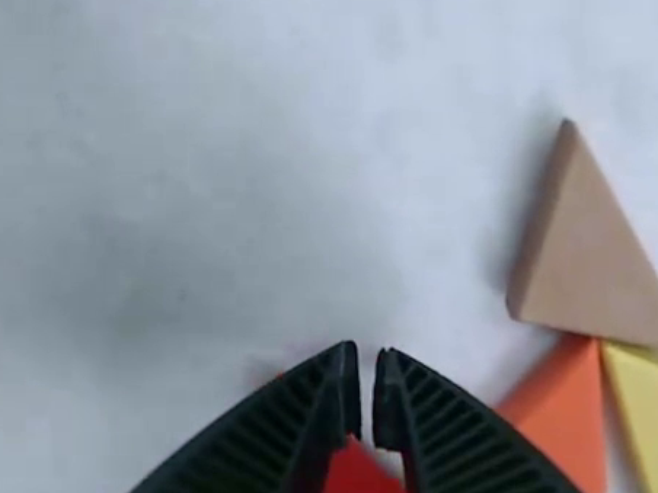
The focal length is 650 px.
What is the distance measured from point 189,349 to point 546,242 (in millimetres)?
71

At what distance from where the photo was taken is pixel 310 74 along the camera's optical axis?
107 millimetres

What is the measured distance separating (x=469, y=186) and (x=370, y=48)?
2.8 centimetres

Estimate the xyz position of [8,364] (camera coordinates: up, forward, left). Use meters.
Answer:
(-0.024, 0.137, 0.064)

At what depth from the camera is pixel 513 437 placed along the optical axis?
96mm

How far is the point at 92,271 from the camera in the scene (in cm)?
12.6

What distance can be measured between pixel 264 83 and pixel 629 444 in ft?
0.310

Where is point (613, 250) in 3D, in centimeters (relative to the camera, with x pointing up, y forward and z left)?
(-0.1, 10.3, -4.6)

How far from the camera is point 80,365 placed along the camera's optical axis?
0.135 meters

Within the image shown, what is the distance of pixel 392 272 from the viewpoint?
0.118m

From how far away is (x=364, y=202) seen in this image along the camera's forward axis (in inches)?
4.49

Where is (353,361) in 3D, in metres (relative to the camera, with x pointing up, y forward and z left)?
(-0.021, 0.121, -0.004)

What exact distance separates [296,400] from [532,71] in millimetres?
65

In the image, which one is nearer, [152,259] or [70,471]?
[152,259]

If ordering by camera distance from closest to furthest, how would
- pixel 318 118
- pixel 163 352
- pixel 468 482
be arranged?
pixel 468 482
pixel 318 118
pixel 163 352

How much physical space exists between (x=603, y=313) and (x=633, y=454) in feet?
0.108

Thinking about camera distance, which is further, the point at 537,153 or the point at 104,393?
the point at 104,393

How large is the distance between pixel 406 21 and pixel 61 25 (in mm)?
54

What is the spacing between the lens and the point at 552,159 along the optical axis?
0.106 meters

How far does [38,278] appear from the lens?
12.9cm

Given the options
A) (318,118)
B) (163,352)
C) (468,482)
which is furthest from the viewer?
(163,352)

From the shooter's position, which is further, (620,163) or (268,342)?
(268,342)

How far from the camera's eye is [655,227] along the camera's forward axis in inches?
4.27
